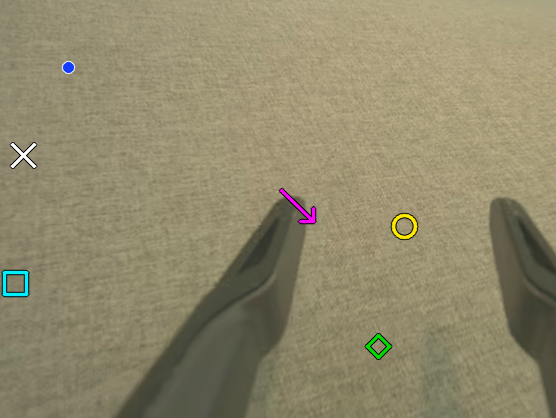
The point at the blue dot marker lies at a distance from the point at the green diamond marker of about 142 mm.
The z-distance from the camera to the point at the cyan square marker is 119 mm.
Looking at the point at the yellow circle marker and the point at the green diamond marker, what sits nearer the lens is the point at the green diamond marker.
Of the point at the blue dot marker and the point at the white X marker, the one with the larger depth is the point at the blue dot marker.
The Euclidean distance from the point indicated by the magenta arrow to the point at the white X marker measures 83 mm.
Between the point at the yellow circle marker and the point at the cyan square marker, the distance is 101 mm.
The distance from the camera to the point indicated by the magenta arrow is 141 mm.
